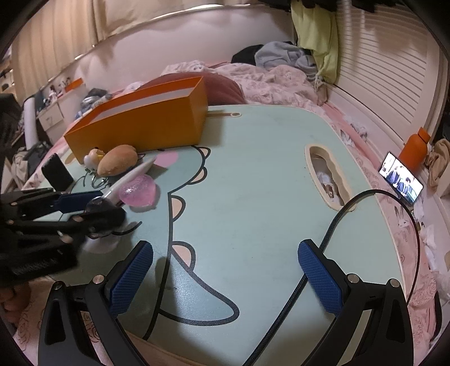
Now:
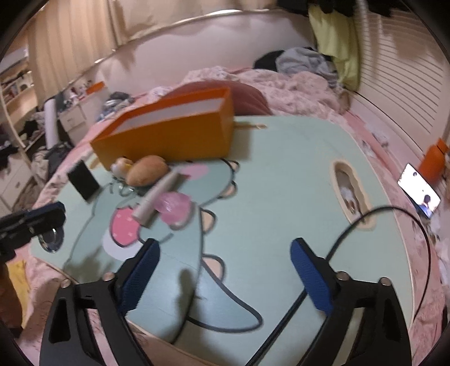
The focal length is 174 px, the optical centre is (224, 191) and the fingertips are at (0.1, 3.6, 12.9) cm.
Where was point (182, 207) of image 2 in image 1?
[149, 193]
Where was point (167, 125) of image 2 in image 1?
[138, 113]
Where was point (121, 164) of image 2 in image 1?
[92, 155]
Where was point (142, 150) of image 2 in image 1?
[114, 141]
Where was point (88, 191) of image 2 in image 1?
[62, 186]
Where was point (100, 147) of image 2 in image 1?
[73, 139]
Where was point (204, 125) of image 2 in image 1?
[174, 111]
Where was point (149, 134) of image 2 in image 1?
[120, 122]
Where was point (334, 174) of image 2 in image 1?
[309, 159]
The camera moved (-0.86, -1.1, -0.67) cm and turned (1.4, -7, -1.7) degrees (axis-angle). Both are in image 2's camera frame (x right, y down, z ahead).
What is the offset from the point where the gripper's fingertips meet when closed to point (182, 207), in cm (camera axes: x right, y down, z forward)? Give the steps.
In image 1: (149, 193)
Lens distortion: small
Without the rotation = (149, 193) rotated by (-1.4, 7, 1.7) degrees = (173, 195)
Shift in y = 195 - 207 = -12 px
Pixels from centre = 195 - 191 = 4 px
Depth = (focal length * move down - pixels from centre * move ahead) / shift = (174 * (-1.1) - 4 * (-0.67)) / (-12) = (-191.4 - (-2.68)) / (-12) = -188.72 / (-12) = 15.7 cm
Right of the camera = (x - centre x) * depth / focal length = (182 - 224) * 15.7 / 174 = -3.8 cm
Down from the camera = (y - centre y) * depth / focal length = (207 - 191) * 15.7 / 174 = 1.4 cm
Offset = (right, down, depth) - fingertips = (-3.8, 1.4, 15.7) - (0.1, 3.6, 12.9) = (-3.9, -2.2, 2.8) cm
If I closed now, would that point be between the fingertips? no
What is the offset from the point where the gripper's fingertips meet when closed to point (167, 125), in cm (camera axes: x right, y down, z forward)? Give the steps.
In image 1: (138, 113)
Lens distortion: too large to triangulate
Depth: about 19.3 cm
Right of the camera: about -7.0 cm
Down from the camera: about -8.1 cm
Offset = (right, down, depth) - fingertips = (-7.0, -8.1, 19.3) - (0.1, 3.6, 12.9) = (-7.1, -11.7, 6.4) cm
If I closed now, would that point be between the fingertips? no
